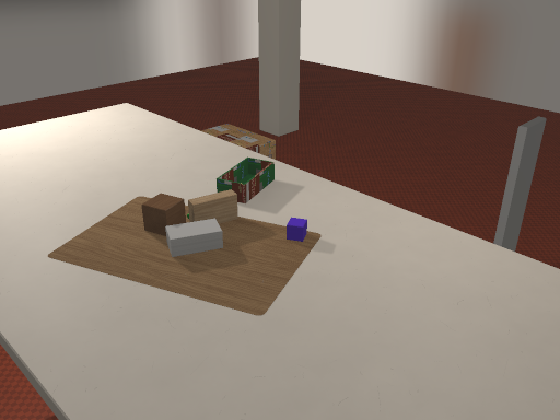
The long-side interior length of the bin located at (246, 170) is 5in.
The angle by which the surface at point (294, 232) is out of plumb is 1°.
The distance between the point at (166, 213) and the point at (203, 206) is 3in.
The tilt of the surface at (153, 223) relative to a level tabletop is 90°.
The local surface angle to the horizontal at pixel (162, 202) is 1°.
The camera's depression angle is 27°.
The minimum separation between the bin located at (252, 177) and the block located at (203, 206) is 2in.
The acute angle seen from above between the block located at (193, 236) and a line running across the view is 20°.
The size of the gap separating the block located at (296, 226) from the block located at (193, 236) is 5in.
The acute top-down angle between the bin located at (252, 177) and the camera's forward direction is 25°.
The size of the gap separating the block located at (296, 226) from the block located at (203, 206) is 4in.
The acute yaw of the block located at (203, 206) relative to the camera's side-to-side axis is 31°.
